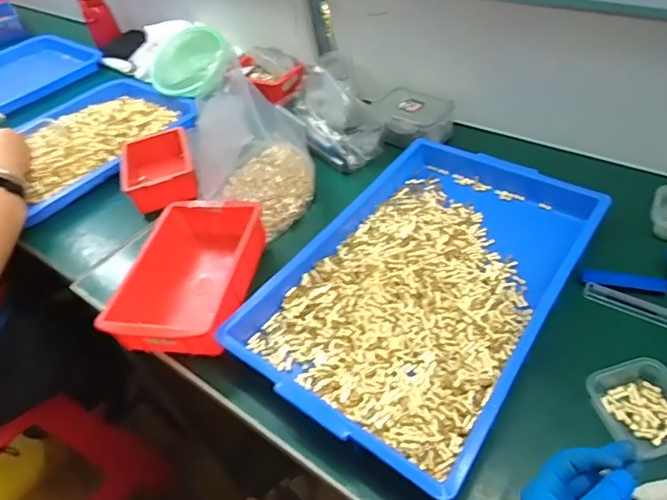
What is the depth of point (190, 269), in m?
0.574
